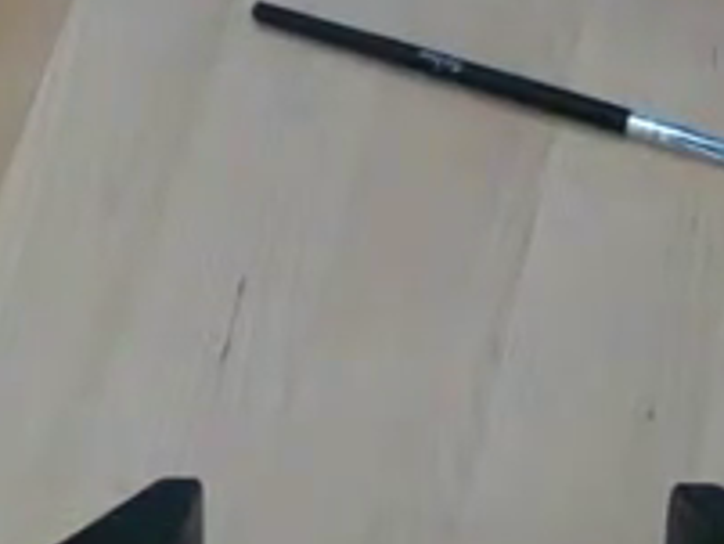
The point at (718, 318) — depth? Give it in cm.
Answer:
around 27.2 cm
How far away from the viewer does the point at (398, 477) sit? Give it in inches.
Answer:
around 10.6 in
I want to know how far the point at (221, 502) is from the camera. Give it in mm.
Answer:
around 272 mm
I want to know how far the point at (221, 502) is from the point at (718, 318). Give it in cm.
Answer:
around 12.3 cm
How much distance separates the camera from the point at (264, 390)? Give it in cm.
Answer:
around 28.1 cm
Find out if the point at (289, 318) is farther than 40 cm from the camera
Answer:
no
